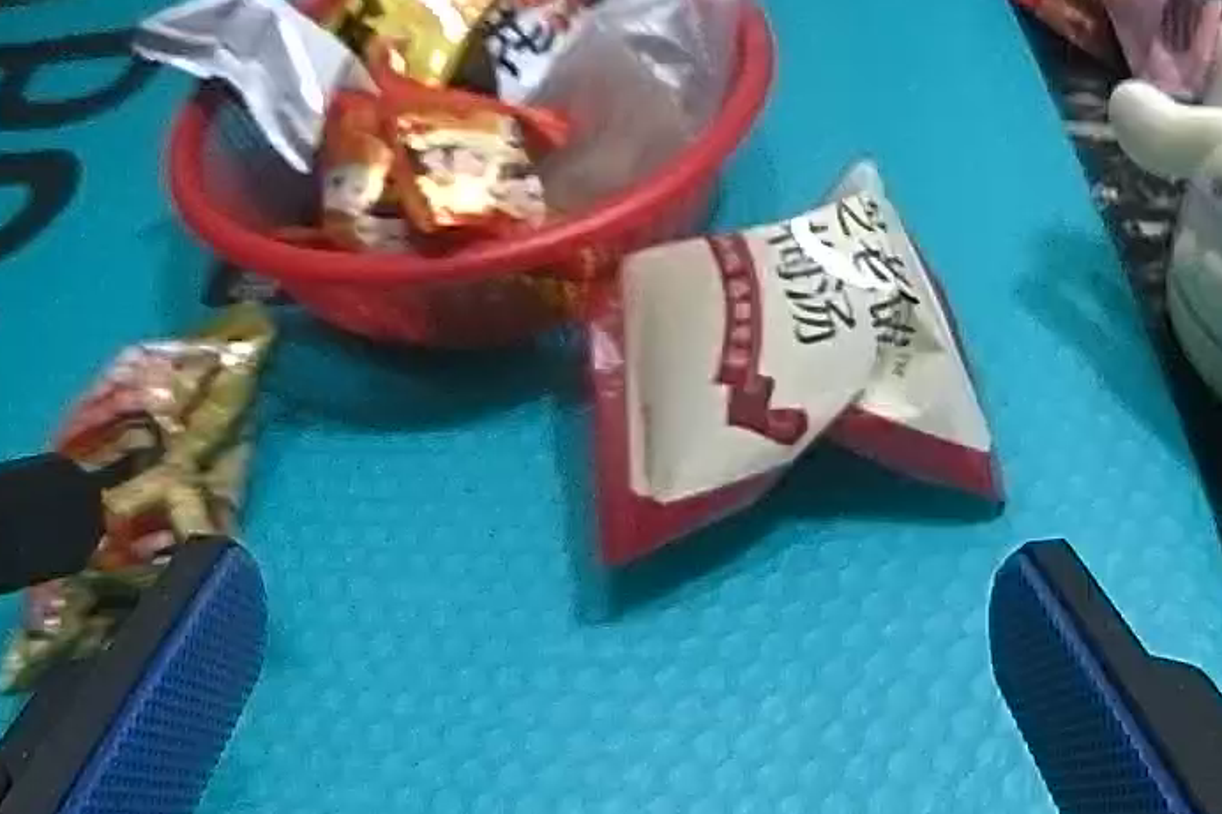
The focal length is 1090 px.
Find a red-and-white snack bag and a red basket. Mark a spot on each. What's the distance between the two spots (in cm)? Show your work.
Red-and-white snack bag: at (735, 350), depth ≈ 22.2 cm
Red basket: at (490, 293), depth ≈ 26.5 cm
Difference across the image ≈ 5.7 cm
Depth difference = 26.5 − 22.2 = 4.3 cm
Total distance = √(difference across the image² + depth difference²) = √(5.7² + 4.3²) = 7.1 cm
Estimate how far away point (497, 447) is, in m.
0.275
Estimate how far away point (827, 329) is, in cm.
21.9
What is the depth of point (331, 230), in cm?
28.3
